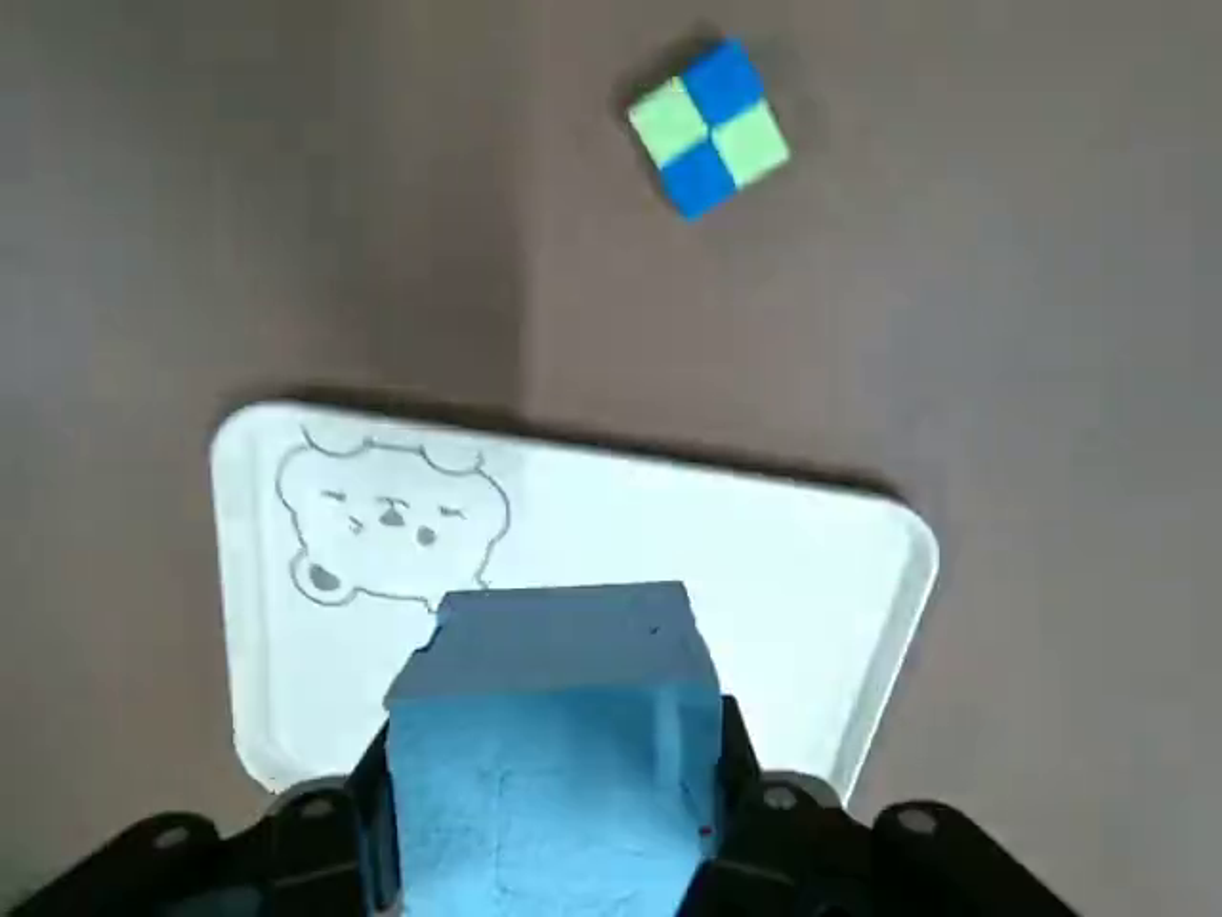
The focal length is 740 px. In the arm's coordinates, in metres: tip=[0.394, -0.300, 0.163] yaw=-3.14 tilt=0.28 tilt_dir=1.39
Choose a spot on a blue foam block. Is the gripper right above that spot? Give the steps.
Blue foam block: pixel (554, 736)
Where the gripper would land: (573, 720)
Error right in the picture ~ 0.001 m
Error up in the picture ~ 0.023 m (measured in the arm's xy plane; from this camera angle, the point appears below the landing spot)
Picture right, in the arm's axes = (cos(yaw), sin(yaw)) = (cos(-3.14), sin(-3.14)) = (-1.000, -0.002)
Picture up, in the arm's axes = (-sin(yaw), cos(yaw)) = (0.002, -1.000)
Move = error right * picture right + error up * picture up = 0.001 * (-1.000, -0.002) + 0.023 * (0.002, -1.000) = (-0.001, -0.023) m
New position = tip + move = (0.394, -0.300) + (-0.001, -0.023) = (0.393, -0.323) m
Length of the move = sqrt((-0.001)**2 + (-0.023)**2) = 0.023 m
Lined up (within 0.02 m)? 0.023 >= 0.02, so no
